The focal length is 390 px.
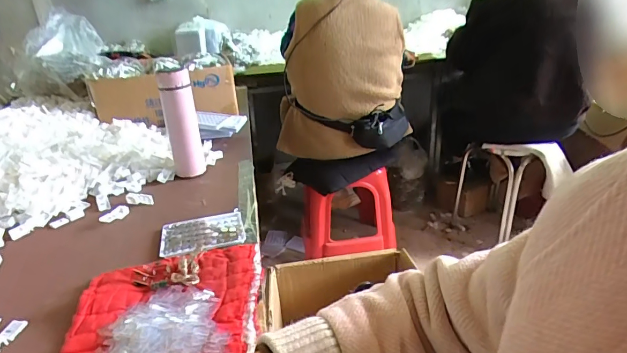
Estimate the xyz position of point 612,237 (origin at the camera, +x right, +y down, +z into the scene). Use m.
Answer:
(0.150, 0.031, 0.198)

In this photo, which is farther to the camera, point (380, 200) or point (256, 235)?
point (380, 200)

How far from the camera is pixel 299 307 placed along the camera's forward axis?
3.054ft

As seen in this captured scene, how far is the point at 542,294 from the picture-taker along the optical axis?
0.220 meters

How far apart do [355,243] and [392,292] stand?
3.911 feet

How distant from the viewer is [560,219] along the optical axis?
0.228 meters

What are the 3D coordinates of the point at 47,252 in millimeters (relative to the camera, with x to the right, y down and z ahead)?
(-426, 122, 631)

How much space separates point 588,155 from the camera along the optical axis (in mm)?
1559

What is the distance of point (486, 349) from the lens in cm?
29.0

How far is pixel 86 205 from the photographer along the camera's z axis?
76.3cm

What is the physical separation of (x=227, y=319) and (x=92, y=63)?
1.171 meters

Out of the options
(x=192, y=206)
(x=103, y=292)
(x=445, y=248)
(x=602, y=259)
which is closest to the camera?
(x=602, y=259)

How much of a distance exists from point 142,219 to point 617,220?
2.288ft

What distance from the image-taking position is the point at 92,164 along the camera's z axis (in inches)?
32.57

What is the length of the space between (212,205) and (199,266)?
23.2cm

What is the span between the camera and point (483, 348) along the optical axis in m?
0.291

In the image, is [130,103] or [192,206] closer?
[192,206]

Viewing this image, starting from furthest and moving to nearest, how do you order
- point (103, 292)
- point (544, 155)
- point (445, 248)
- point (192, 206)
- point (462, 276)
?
1. point (445, 248)
2. point (544, 155)
3. point (192, 206)
4. point (103, 292)
5. point (462, 276)

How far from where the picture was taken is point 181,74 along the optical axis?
31.36 inches

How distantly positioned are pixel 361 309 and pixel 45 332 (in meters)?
0.394

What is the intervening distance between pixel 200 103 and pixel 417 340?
41.35 inches

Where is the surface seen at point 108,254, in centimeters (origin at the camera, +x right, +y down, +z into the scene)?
(-31.9, 12.1, 61.4)

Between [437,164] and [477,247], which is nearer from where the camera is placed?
[477,247]
